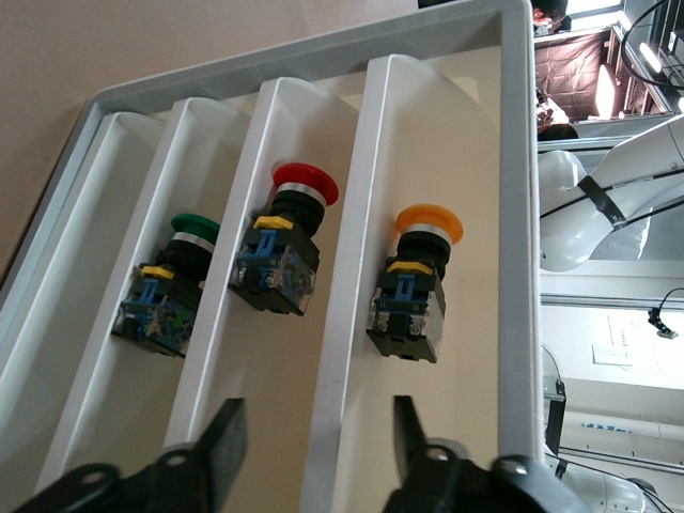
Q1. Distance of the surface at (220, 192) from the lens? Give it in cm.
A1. 27.8 cm or so.

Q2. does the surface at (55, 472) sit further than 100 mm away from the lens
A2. yes

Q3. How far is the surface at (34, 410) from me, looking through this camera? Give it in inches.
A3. Around 9.2 in.

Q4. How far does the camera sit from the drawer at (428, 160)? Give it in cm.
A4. It's roughly 23.2 cm from the lens.

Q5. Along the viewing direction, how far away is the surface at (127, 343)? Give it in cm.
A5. Looks like 21.7 cm.

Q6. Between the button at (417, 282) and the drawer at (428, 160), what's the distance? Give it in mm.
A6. It's about 78 mm.

